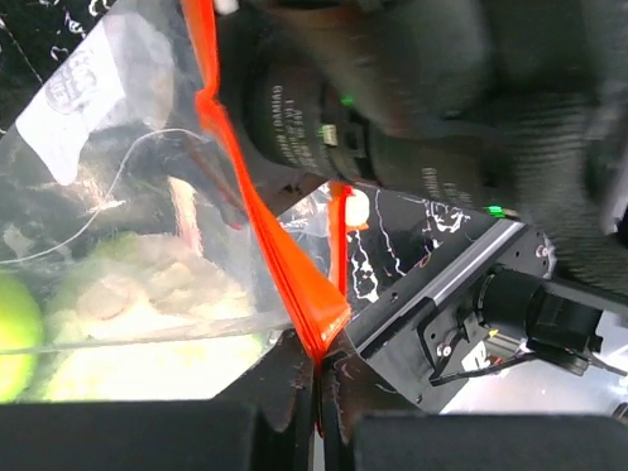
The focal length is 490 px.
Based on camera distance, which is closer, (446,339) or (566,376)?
(446,339)

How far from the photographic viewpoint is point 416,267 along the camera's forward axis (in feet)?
1.499

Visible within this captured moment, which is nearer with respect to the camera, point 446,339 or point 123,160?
point 123,160

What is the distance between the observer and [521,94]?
0.316 ft

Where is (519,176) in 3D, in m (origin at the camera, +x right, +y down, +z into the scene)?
(0.050, -0.014, 0.118)

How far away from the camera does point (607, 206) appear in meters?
0.109

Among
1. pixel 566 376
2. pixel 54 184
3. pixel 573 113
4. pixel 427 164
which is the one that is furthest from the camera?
pixel 566 376

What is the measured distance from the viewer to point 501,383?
1.825 ft

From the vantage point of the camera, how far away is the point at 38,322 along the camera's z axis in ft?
1.003

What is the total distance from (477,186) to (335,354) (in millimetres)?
64

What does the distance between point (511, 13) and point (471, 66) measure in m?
0.013

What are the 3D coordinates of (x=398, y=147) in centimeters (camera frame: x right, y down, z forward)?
(2.5, -2.6, 14.5)

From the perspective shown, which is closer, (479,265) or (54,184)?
(54,184)

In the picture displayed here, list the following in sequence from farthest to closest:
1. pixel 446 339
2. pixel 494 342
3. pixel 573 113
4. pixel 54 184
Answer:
pixel 494 342 > pixel 446 339 > pixel 54 184 > pixel 573 113

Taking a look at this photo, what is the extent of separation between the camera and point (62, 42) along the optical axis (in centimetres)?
27.5

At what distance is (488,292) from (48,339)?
1.269 feet

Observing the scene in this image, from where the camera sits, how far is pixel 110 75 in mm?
315

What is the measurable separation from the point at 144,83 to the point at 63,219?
0.332 ft

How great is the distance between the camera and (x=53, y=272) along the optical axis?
1.004 ft

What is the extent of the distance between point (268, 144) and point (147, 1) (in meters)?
0.173

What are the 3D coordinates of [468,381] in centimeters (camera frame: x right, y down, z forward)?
(16.6, 15.8, 51.9)

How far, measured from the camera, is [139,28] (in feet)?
1.014

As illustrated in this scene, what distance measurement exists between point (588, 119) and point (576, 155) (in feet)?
0.034
